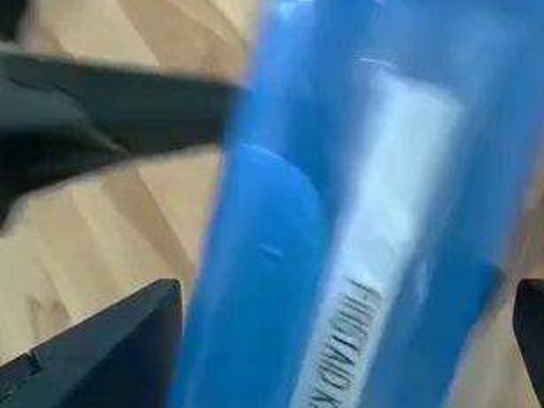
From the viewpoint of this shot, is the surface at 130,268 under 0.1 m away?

no

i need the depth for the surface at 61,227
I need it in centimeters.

It's roughly 31 cm from the lens.

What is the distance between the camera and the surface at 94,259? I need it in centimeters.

It's roughly 30 cm from the lens.

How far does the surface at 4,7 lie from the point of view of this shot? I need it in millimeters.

About 148 mm.

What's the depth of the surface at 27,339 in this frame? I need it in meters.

That's 0.33 m.

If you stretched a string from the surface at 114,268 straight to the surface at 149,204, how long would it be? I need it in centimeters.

About 4 cm.

